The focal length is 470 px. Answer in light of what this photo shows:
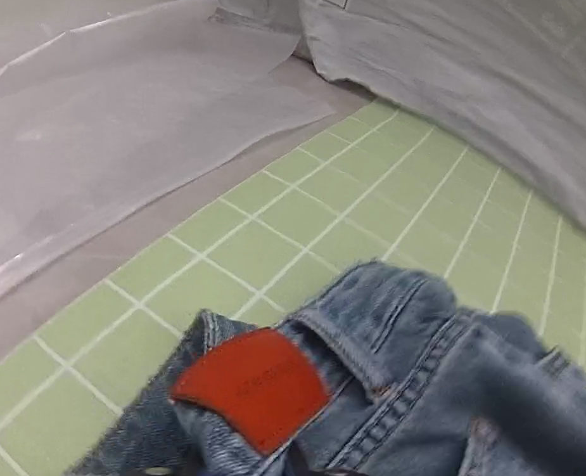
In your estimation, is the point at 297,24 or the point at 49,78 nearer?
the point at 49,78

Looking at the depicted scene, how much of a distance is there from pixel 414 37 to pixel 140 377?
428mm

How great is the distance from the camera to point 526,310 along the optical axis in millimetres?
299

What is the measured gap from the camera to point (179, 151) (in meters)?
0.323

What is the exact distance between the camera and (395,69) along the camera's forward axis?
470 mm

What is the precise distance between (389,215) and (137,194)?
17.2cm

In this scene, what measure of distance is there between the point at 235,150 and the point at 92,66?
165 millimetres

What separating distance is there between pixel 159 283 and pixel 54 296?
5.5cm

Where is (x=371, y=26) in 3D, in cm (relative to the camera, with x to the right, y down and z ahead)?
(8.6, -23.0, 46.7)

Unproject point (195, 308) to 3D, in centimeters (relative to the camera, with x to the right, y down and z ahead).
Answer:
(-4.8, 3.4, 22.8)

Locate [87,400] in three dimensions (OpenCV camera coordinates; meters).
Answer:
(-0.087, 0.067, 0.177)

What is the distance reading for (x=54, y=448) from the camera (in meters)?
0.157

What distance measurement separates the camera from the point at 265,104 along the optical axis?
0.403 m

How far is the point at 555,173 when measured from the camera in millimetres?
427

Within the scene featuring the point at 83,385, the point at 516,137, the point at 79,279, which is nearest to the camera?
the point at 83,385

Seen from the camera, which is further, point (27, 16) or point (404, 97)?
point (404, 97)

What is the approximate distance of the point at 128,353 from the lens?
199 millimetres

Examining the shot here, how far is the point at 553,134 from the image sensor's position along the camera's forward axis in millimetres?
425

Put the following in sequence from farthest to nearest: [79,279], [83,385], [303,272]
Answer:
1. [303,272]
2. [79,279]
3. [83,385]

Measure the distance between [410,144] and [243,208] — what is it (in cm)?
20.3

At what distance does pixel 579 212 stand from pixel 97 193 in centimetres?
43.7

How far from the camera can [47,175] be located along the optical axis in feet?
0.893
